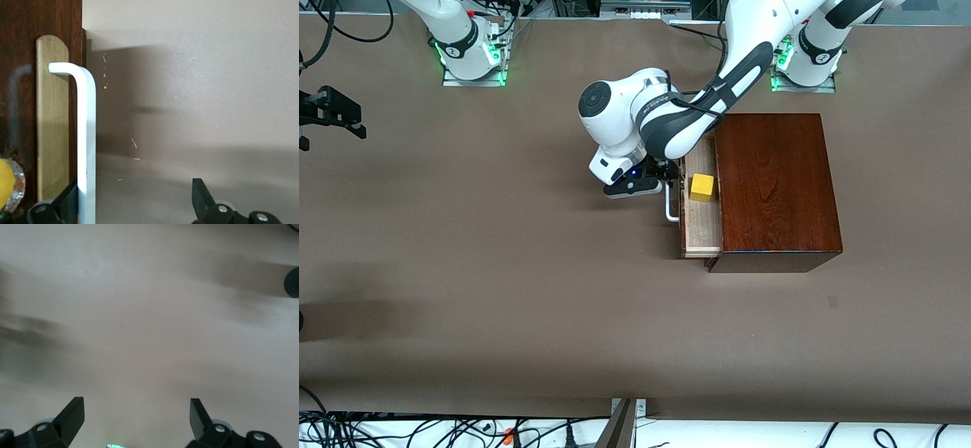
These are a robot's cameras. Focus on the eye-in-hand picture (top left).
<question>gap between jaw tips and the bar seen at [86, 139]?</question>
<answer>66 mm.</answer>
